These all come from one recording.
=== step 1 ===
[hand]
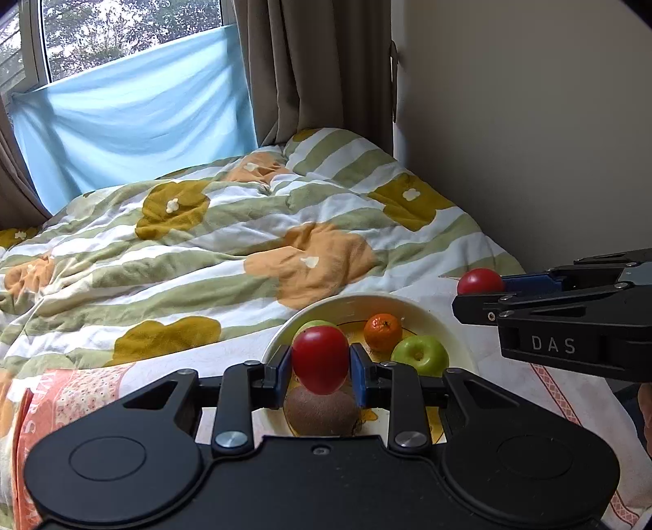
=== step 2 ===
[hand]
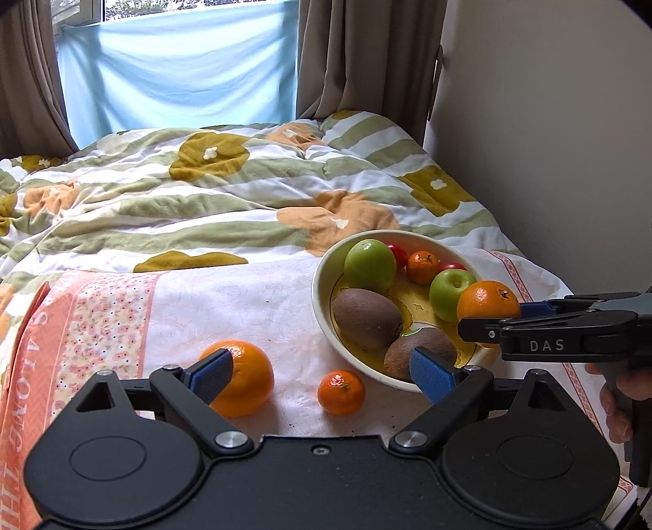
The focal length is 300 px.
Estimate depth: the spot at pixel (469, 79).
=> roughly 899 mm
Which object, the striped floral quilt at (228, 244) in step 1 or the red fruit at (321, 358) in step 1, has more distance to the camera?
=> the striped floral quilt
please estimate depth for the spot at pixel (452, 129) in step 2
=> roughly 1089 mm
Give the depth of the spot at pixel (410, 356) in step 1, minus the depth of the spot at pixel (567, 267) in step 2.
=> -443 mm
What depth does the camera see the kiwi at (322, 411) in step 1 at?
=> roughly 225 mm
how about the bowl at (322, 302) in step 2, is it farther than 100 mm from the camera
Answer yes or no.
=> yes
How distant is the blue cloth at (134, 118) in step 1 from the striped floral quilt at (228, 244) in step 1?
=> roughly 925 mm
